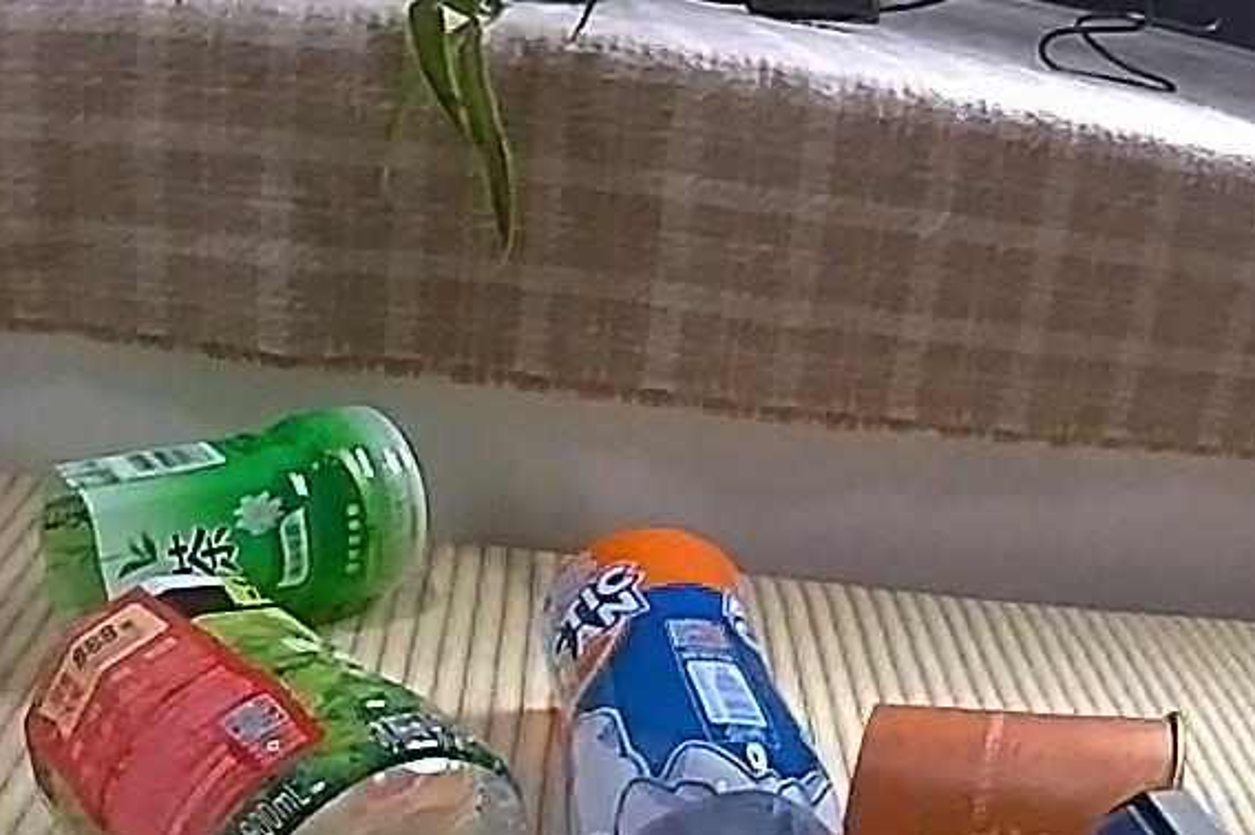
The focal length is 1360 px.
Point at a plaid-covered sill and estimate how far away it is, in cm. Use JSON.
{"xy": [619, 204], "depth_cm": 49.2}
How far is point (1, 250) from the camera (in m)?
0.497
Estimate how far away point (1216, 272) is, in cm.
49.8
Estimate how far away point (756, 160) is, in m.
0.484
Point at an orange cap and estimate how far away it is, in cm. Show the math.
Pixel: (661, 557)
Edge pixels: (588, 549), (729, 562)
Span in the image = √((729 − 588)² + (562 − 549)²) = 142 px
Physical span ≈ 4.2 cm
Depth = focal length × physical span / span in the image = 1360 × 4.2 / 142 = 40.2 cm
